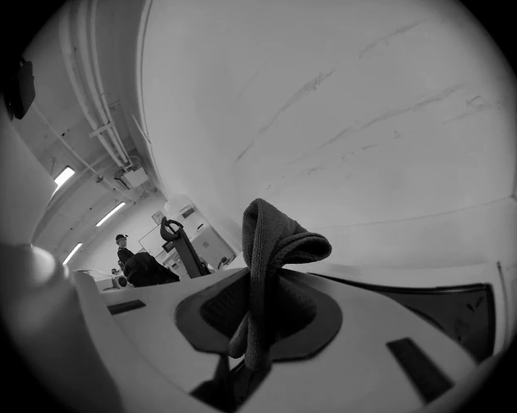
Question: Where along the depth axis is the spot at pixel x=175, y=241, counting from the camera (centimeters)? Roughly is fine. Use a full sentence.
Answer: The spot at pixel x=175, y=241 sits 85 centimetres from the camera.

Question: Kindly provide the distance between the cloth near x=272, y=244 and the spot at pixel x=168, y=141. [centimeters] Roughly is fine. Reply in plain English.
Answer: Straight-line distance, the cloth near x=272, y=244 to the spot at pixel x=168, y=141: 107 centimetres.

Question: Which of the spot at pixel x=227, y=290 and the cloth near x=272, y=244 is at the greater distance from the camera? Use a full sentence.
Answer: Between the spot at pixel x=227, y=290 and the cloth near x=272, y=244, the greater distance from the camera belongs to the cloth near x=272, y=244.

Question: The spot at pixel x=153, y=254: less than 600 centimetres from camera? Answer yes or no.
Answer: yes

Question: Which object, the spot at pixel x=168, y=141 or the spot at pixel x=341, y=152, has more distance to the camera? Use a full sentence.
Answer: Between the spot at pixel x=168, y=141 and the spot at pixel x=341, y=152, the greater distance from the camera belongs to the spot at pixel x=168, y=141.

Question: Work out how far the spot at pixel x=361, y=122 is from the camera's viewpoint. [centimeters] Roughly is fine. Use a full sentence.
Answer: The depth at the spot at pixel x=361, y=122 is 15 centimetres.

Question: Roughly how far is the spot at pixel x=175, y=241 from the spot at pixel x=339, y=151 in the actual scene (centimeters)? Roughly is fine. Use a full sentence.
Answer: The segment joining the spot at pixel x=175, y=241 and the spot at pixel x=339, y=151 has a length of 110 centimetres.

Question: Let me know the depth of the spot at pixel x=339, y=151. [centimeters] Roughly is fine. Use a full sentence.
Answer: Measured from the camera, the spot at pixel x=339, y=151 is 20 centimetres away.

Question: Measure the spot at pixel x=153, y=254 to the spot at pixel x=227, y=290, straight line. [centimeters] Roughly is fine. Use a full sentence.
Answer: The distance from the spot at pixel x=153, y=254 to the spot at pixel x=227, y=290 is 518 centimetres.

